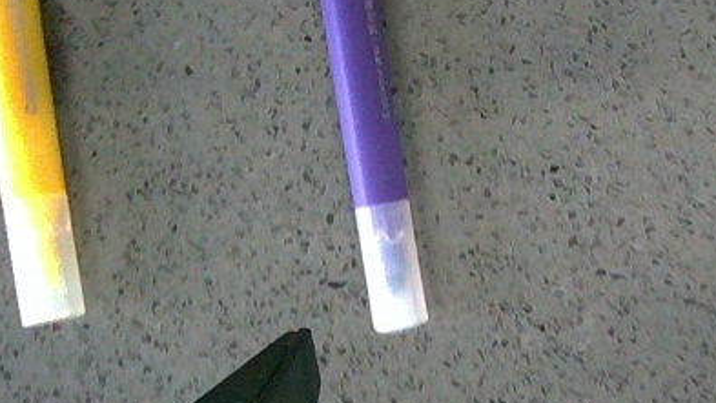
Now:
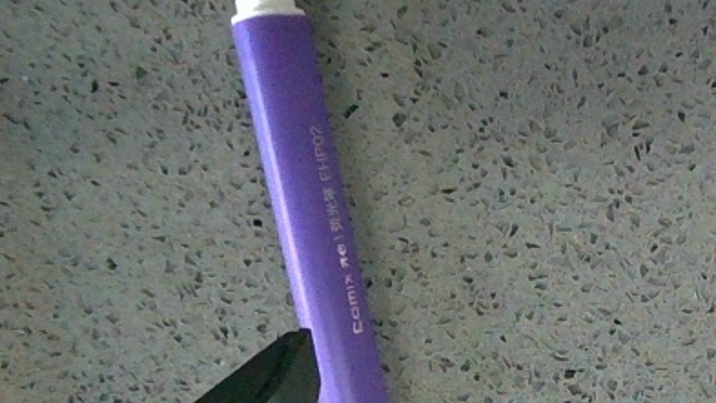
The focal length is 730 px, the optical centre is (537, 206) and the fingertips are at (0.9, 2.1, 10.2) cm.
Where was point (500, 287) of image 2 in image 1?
[499, 95]
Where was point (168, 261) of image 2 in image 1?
[234, 69]
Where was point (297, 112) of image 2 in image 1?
out of view
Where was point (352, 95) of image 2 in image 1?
out of view
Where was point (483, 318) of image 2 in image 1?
[485, 121]
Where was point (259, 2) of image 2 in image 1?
out of view
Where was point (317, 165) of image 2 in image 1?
out of view
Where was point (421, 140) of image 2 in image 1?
out of view
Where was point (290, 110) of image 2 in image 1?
out of view
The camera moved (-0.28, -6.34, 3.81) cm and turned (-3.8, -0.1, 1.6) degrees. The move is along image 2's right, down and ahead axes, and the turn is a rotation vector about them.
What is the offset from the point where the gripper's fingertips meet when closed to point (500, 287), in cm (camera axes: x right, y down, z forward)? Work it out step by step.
In image 1: (499, 95)
Lens distortion: small
With the camera's turn undone = (499, 95) rotated by (3.8, 0.1, -1.6) degrees = (496, 46)
Parallax in y = 46 - 287 = -241 px
Pixels from centre = 46 - 206 = -160 px
Depth = (focal length * move down - pixels from centre * move ahead) / parallax = (730 * (-6.34) - (-160) * 3.81) / (-241) = (-4628.2 - (-609.6)) / (-241) = -4018.6 / (-241) = 16.7 cm
Right of the camera = (x - centre x) * depth / focal length = (500 - 537) * 16.7 / 730 = -0.8 cm
Down from the camera = (y - centre y) * depth / focal length = (287 - 206) * 16.7 / 730 = 1.9 cm
Offset = (right, down, depth) - fingertips = (-0.8, 1.9, 16.7) - (0.9, 2.1, 10.2) = (-1.7, -0.2, 6.5) cm
Between the fingers? no
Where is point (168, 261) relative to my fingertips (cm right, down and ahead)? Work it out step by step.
In image 1: (234, 69)
Lens distortion: small
With the camera's turn undone = (234, 69) rotated by (3.8, 0.1, -1.6) degrees = (227, 27)
Parallax in y = 27 - 261 = -234 px
Pixels from centre = 27 - 206 = -179 px
Depth = (focal length * move down - pixels from centre * move ahead) / parallax = (730 * (-6.34) - (-179) * 3.81) / (-234) = (-4628.2 - (-681.99)) / (-234) = -3946.21 / (-234) = 16.9 cm
Right of the camera = (x - centre x) * depth / focal length = (168 - 537) * 16.9 / 730 = -8.5 cm
Down from the camera = (y - centre y) * depth / focal length = (261 - 206) * 16.9 / 730 = 1.3 cm
Offset = (right, down, depth) - fingertips = (-8.5, 1.3, 16.9) - (0.9, 2.1, 10.2) = (-9.4, -0.8, 6.7) cm
Between the fingers? no
